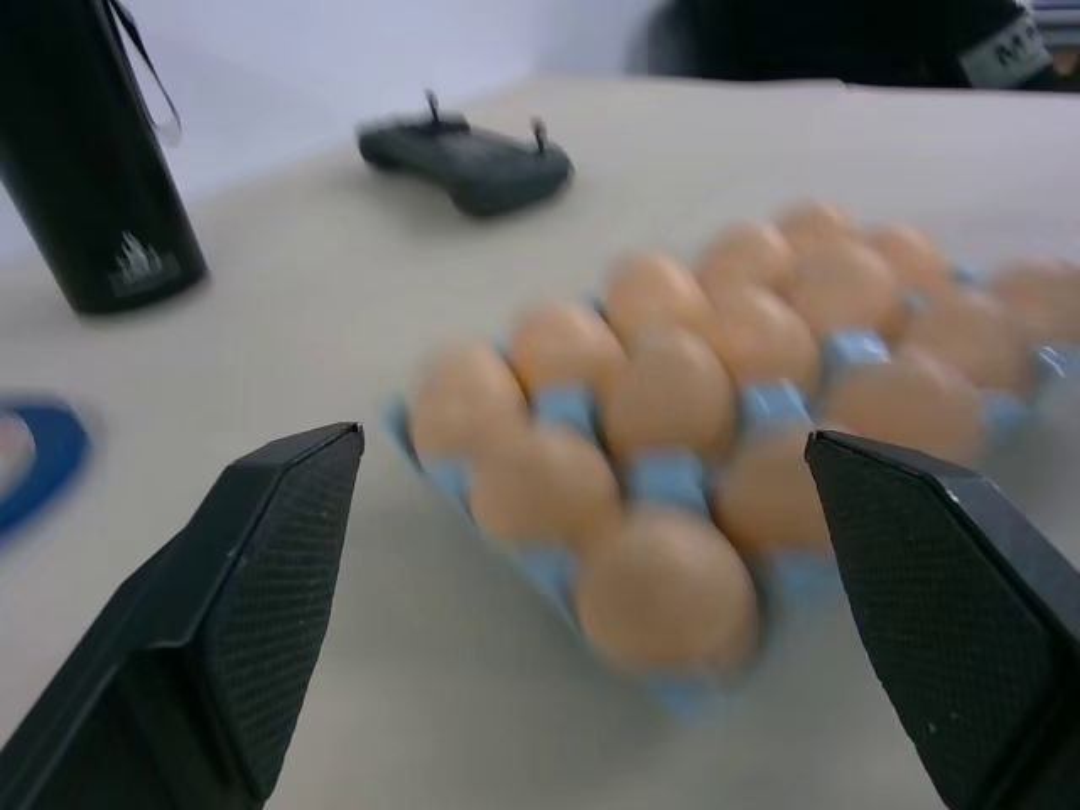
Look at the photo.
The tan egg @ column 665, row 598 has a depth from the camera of fourteen centimetres.
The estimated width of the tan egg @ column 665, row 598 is four centimetres.
